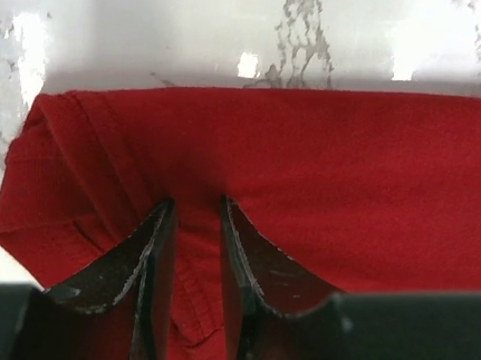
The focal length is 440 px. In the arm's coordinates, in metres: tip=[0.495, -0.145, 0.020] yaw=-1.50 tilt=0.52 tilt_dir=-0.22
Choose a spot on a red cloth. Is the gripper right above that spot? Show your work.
Red cloth: at (387, 191)
Where the gripper would land: (194, 209)
Error right in the image ≈ 0.068 m
Error up in the image ≈ 0.003 m
Image right, in the arm's axes = (cos(yaw), sin(yaw)) = (cos(-1.50), sin(-1.50)) = (0.071, -0.997)
Image up, in the arm's axes = (-sin(yaw), cos(yaw)) = (0.997, 0.071)
Move = error right × image right + error up × image up = 0.068 × (0.071, -0.997) + 0.003 × (0.997, 0.071) = (0.008, -0.068) m
New position = tip + move = (0.495, -0.145) + (0.008, -0.068) = (0.503, -0.213) m
Length of the move = √(0.008² + (-0.068)²) = 0.068 m
Lined up (within 0.02 m)? 0.068 ≥ 0.02, so no
